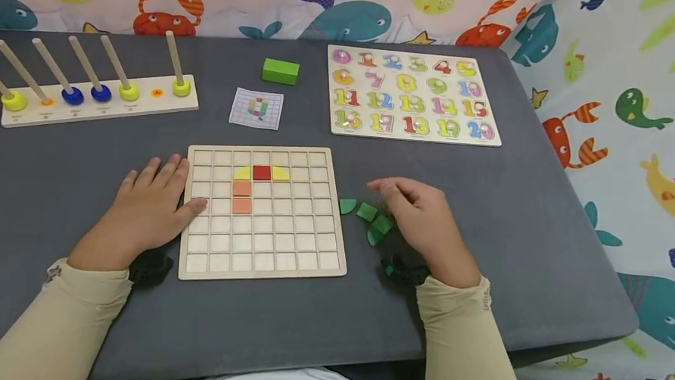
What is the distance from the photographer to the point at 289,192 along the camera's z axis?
1.790 feet

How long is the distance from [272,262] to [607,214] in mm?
531

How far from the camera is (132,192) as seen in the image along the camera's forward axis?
1.487 ft

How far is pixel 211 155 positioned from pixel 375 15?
1.409 feet

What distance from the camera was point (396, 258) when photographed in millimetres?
501

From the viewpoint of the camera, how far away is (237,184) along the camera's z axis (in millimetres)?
529

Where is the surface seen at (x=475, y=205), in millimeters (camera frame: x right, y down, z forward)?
(213, 27, 616)

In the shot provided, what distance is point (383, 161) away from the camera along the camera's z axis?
0.608m

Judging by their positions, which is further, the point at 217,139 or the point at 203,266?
the point at 217,139

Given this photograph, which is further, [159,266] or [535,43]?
[535,43]

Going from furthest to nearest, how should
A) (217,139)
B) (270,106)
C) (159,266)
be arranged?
1. (270,106)
2. (217,139)
3. (159,266)

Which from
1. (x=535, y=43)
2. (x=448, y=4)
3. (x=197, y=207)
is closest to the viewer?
(x=197, y=207)

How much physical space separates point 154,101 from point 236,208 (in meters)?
0.251

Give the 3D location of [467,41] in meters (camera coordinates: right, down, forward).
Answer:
(0.265, -0.340, 0.790)

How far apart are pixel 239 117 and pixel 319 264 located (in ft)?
0.964

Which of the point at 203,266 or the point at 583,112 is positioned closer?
the point at 203,266

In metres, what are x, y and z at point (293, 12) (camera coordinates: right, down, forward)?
(-0.079, -0.356, 0.649)

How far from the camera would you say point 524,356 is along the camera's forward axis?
76.5cm

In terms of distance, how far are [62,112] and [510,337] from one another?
74.4cm

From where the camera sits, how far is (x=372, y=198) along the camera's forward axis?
568 mm

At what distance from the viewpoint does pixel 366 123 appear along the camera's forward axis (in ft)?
2.081

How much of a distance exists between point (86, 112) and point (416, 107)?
0.554m

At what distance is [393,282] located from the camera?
1.653 feet
